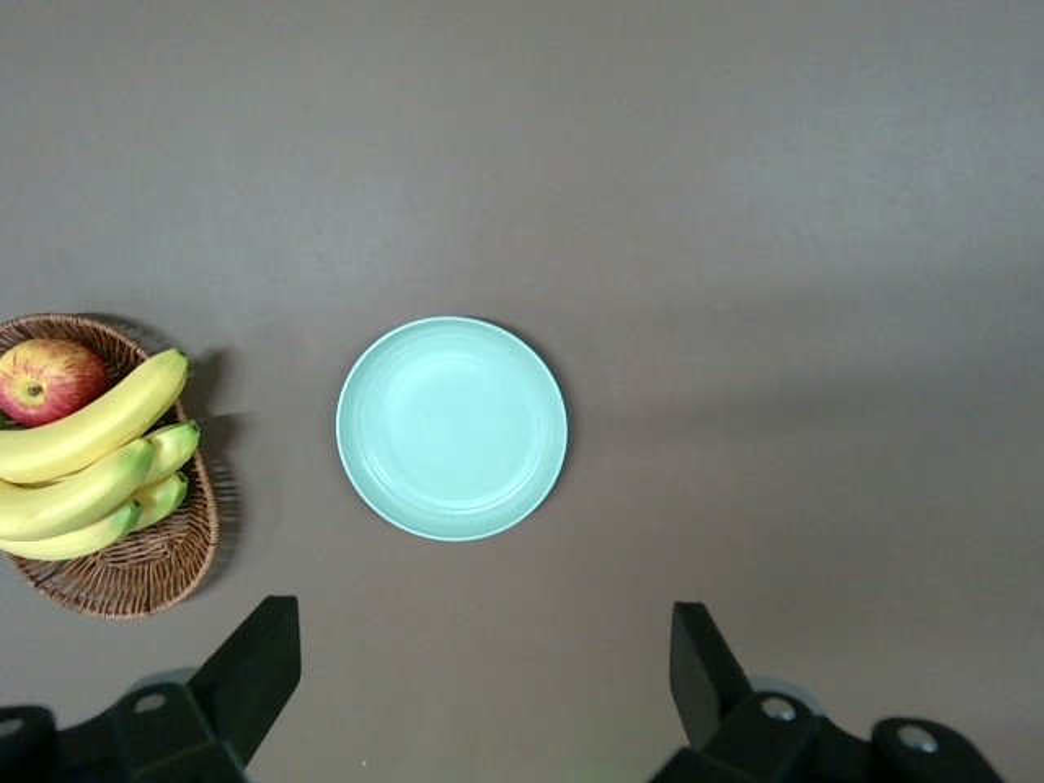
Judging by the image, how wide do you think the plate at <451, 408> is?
7.8 inches
